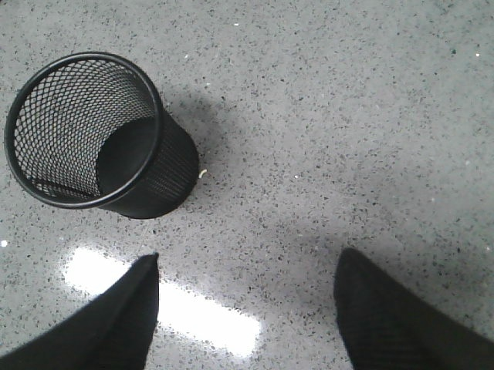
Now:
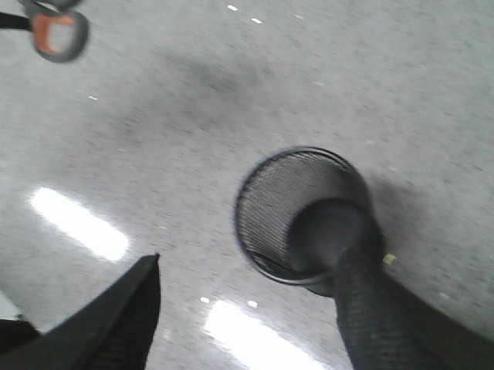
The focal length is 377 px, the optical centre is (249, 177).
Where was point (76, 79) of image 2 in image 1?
out of view
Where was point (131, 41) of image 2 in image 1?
out of view
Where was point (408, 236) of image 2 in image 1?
[221, 149]
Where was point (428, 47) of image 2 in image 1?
out of view
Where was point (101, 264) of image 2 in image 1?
out of view
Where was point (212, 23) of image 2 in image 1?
out of view
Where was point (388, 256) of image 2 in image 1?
[202, 171]
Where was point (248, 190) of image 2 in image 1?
[25, 104]
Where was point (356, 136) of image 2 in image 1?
[172, 49]
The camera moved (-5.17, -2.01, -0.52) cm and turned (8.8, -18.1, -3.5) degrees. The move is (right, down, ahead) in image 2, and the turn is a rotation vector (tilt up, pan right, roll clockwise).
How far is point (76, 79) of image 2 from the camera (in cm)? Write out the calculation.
Same point in image 1: out of view, so can't triangulate
Estimated depth ≈ 55.6 cm
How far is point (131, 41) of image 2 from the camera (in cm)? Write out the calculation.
Same point in image 1: out of view, so can't triangulate
Estimated depth ≈ 53.7 cm
